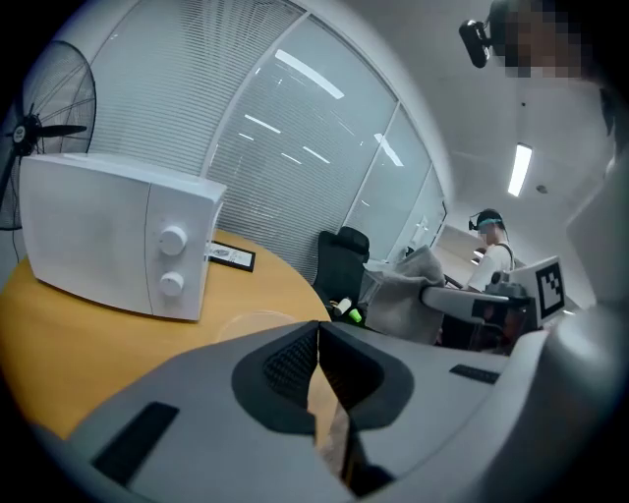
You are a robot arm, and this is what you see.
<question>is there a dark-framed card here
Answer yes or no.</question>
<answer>yes</answer>
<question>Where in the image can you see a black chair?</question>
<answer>(339,258)</answer>
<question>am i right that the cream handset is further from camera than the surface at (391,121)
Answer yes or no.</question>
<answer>This photo doesn't show any cream handset.</answer>
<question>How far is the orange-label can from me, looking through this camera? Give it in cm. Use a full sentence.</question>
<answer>I don't see an orange-label can.</answer>
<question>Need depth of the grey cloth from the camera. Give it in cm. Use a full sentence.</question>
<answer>By my estimate, the grey cloth is 17.7 centimeters from the camera.</answer>
